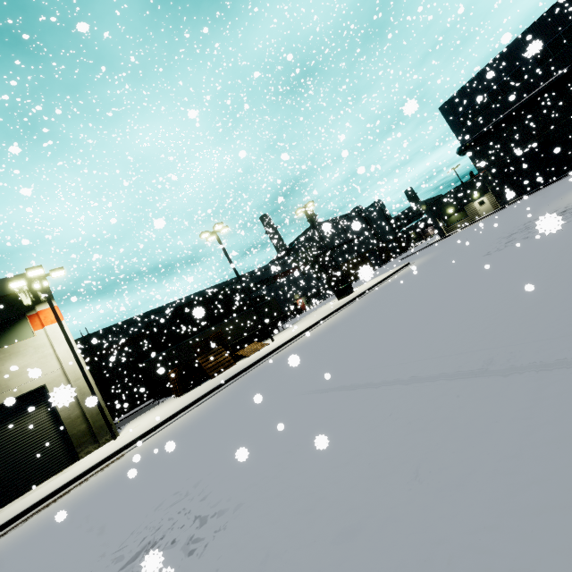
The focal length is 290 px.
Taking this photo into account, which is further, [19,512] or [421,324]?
[19,512]

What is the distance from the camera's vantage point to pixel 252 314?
31406 mm

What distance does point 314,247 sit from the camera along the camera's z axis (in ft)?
220

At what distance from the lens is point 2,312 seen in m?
15.8

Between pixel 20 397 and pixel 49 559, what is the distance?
14275 millimetres

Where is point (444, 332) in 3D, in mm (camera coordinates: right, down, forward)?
(3066, 907, 5527)

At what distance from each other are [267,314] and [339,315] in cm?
1532

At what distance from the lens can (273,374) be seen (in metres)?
10.8

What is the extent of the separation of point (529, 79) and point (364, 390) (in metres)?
42.7

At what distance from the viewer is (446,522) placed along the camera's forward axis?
6.56 feet

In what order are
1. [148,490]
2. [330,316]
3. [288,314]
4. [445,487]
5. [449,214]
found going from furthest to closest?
[449,214]
[288,314]
[330,316]
[148,490]
[445,487]

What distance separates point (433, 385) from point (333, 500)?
6.60ft

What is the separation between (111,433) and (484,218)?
42.2m

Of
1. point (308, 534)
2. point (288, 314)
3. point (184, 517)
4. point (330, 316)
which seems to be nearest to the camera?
point (308, 534)

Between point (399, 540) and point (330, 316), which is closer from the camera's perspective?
point (399, 540)

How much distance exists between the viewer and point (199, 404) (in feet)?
42.9

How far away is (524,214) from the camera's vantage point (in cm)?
1769

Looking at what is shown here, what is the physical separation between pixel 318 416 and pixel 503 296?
4407 mm

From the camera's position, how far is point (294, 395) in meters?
6.80

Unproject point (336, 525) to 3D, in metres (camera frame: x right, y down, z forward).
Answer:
(0.44, 2.07, 2.48)

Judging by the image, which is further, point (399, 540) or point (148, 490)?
point (148, 490)

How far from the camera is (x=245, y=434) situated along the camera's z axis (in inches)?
234

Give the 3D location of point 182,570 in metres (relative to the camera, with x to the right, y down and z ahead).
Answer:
(-1.07, 2.95, 2.96)
